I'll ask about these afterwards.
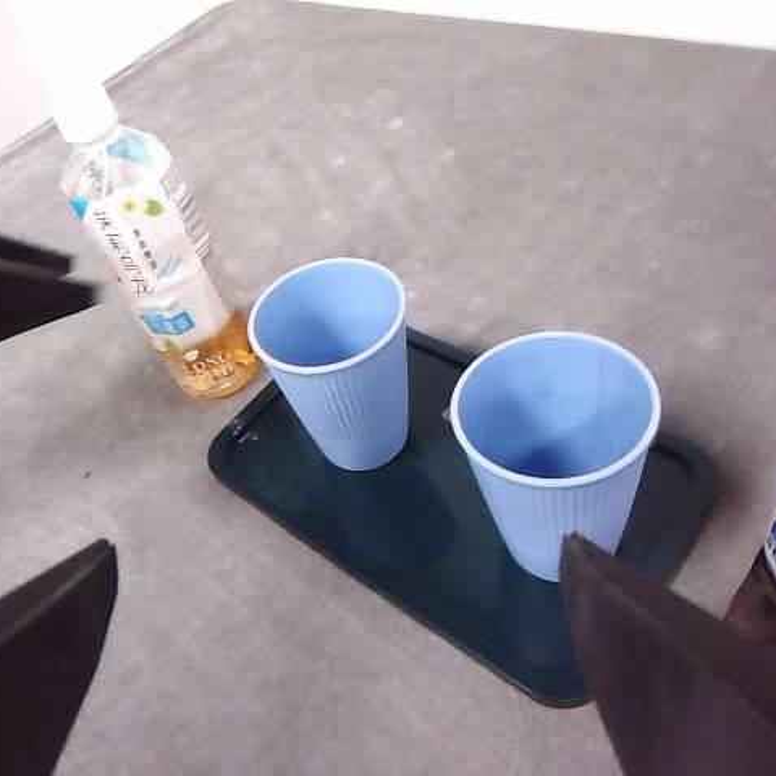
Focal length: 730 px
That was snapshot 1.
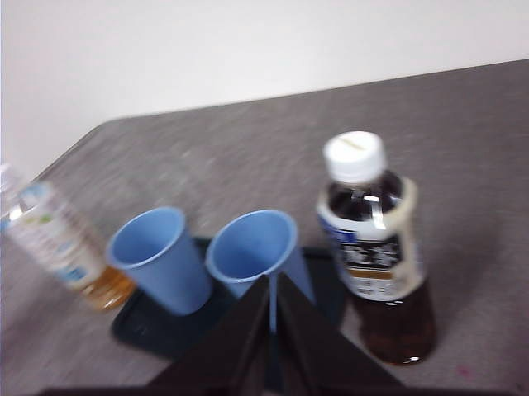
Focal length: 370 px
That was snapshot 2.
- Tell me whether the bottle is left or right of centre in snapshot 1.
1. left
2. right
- 1.
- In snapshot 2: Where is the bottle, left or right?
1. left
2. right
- 2.
